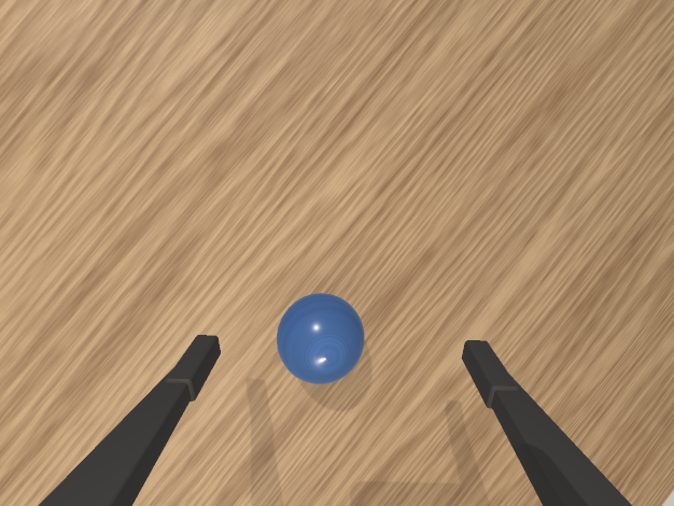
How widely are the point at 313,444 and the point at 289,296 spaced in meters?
0.085

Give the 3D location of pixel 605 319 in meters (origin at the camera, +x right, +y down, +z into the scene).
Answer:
(0.175, 0.043, 0.196)

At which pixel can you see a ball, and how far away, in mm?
(320, 338), 117 mm

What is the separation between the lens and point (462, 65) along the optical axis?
15.4cm

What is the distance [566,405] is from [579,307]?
0.220ft

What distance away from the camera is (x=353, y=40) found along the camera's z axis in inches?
5.58

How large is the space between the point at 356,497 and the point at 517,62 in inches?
10.24

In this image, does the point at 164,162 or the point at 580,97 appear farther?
the point at 580,97

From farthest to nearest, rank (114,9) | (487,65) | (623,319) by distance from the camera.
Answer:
(623,319)
(487,65)
(114,9)

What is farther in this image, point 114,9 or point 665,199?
point 665,199

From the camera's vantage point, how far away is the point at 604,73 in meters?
0.172

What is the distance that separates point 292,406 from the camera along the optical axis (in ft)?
0.522

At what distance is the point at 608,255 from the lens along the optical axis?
0.189 metres

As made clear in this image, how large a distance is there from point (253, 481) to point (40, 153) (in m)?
0.186

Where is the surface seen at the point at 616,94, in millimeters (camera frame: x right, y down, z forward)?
(163, -93, 175)

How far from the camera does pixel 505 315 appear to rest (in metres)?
0.179

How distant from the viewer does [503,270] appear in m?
0.175

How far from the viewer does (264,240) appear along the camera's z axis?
0.476ft
